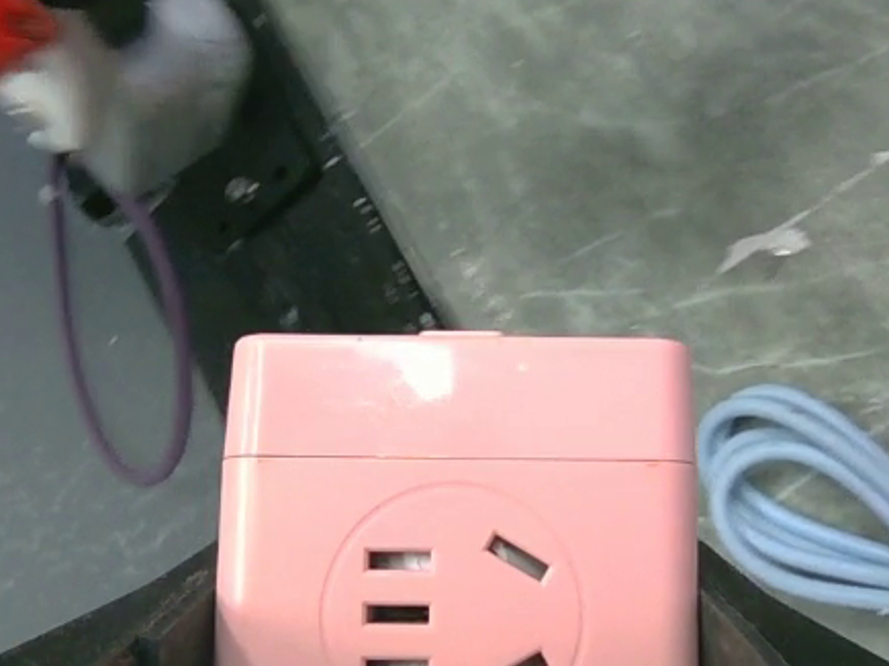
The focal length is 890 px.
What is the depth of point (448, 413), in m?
0.110
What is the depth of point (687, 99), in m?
0.340
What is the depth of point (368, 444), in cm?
10.9
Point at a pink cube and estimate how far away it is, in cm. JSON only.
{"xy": [454, 591], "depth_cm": 10.6}
